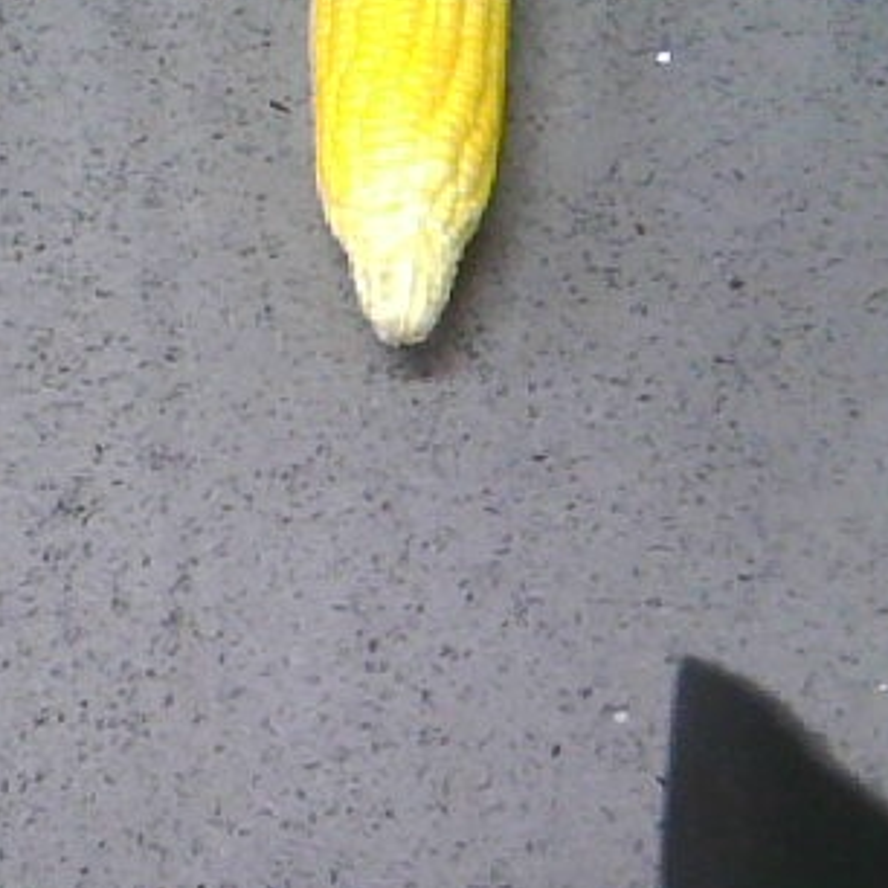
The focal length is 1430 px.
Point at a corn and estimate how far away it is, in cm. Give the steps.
Position in the image: (413, 33)
Edges: (311, 59), (509, 59)
Size in pixels = 509 − 311 = 198 px
Physical size ≈ 4.7 cm
Distance from the camera = focal length × physical size ÷ size in pixels = 1430 × 4.7 ÷ 198 = 33.9 cm
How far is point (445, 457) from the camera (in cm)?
31.8
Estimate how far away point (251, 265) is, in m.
0.349
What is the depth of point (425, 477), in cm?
31.5
